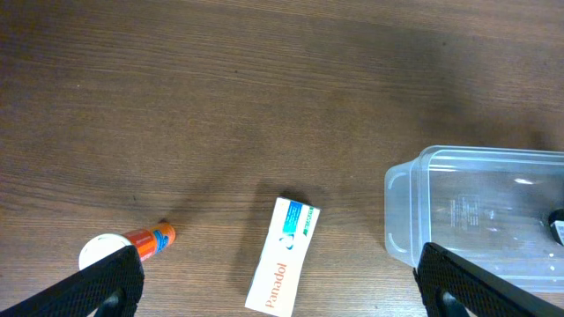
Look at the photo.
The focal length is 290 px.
Query: With the camera's leftward direction counted as positive, is the sideways correction the gripper needs to line up with the white cap located at (108, 242) negative or positive?
Result: Positive.
Query: To centre the white cap located at (108, 242) in view, should the wrist camera pan left or right?
Result: Left.
